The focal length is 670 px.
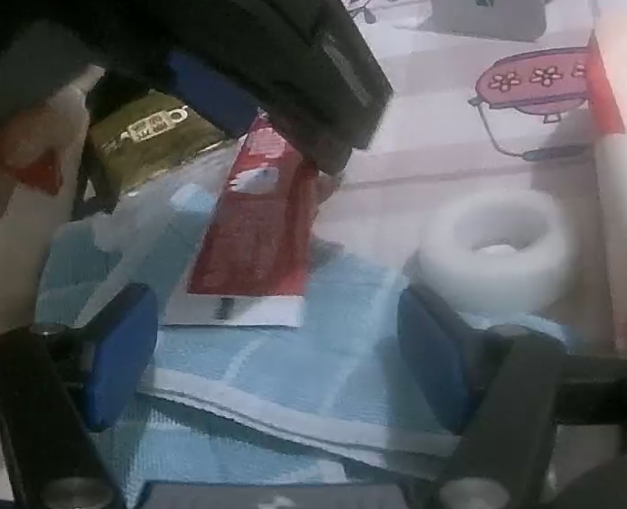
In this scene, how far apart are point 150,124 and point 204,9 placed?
17.0 centimetres

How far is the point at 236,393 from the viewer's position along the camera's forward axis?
16.5cm

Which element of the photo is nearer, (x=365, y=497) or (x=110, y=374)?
(x=365, y=497)

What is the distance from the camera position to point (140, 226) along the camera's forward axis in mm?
227

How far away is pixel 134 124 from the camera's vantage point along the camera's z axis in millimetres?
282

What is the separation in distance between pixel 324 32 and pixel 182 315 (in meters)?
0.094

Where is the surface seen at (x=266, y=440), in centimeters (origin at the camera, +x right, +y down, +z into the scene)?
(-1.1, 4.6, 16.2)

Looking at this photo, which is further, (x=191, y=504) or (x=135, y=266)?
(x=135, y=266)

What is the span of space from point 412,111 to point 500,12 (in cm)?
6.8

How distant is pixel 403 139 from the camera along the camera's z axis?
0.269 meters

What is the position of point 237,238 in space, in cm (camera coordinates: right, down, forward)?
(-2.3, -0.5, 20.4)

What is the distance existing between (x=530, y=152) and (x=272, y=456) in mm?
146

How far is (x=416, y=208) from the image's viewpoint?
237 mm

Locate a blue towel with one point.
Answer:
(266,365)

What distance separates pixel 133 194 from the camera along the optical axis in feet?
0.829

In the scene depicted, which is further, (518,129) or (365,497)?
(518,129)

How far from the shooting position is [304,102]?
0.483ft

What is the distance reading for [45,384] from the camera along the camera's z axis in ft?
0.269

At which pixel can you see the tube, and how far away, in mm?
(257, 212), 210 mm
